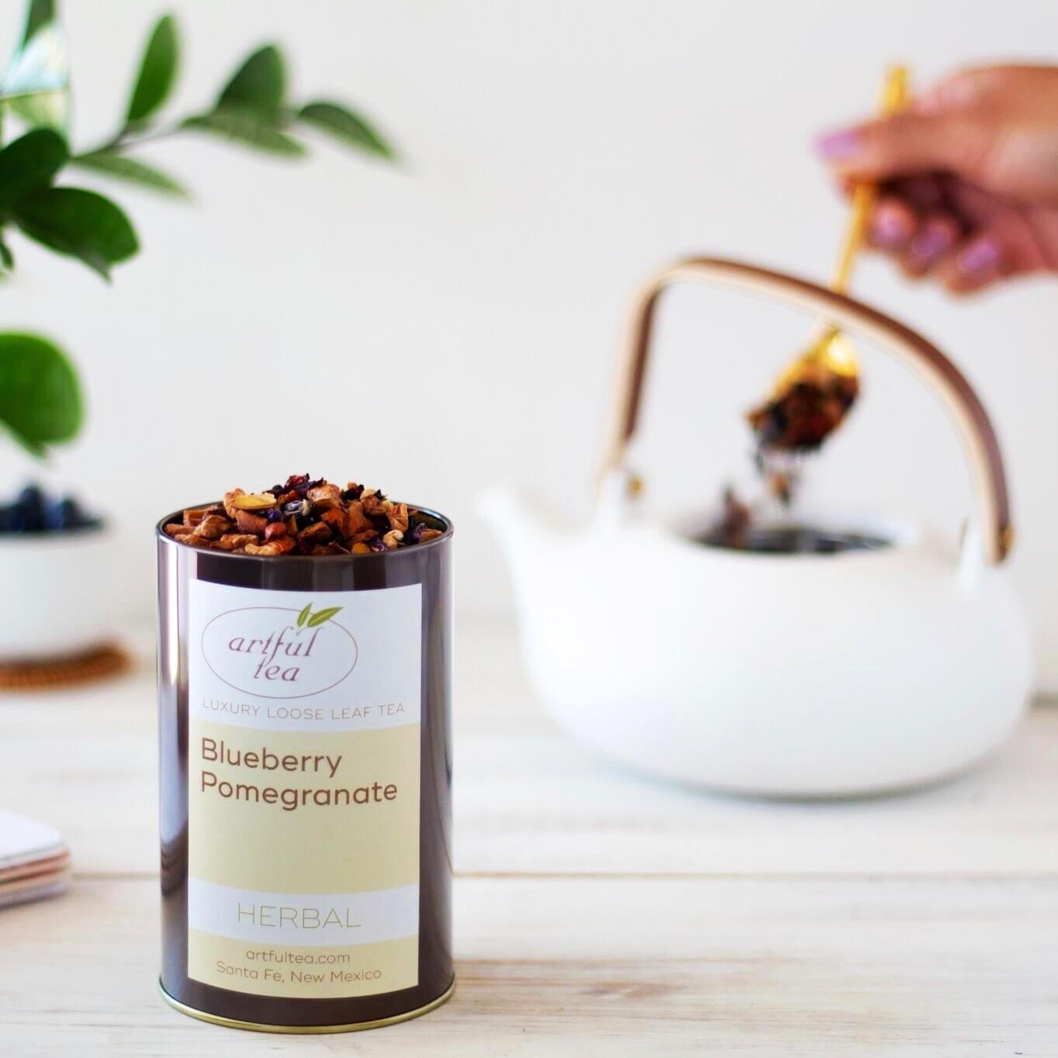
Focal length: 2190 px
The range from the camera to point (88, 107) is 1.003m.
When the white teapot and the brown tea tin located at (305, 786) are compared by distance to the camera, the closer is the brown tea tin.
Between the white teapot located at (745, 656) and the teapot handle located at (848, 320), the distance is 0.111m.
In this image, the depth of point (719, 167) is roughly 1.003m.
In the comparison between point (406, 591) and the teapot handle located at (848, 320), the closer to the camera is point (406, 591).
From the viewpoint of this photo, the gold spoon is 0.780m away.
The camera depth at point (1025, 493) is 1.041m.
Taking depth into account, the brown tea tin located at (305, 786) and point (406, 591) are 0.053m apart.
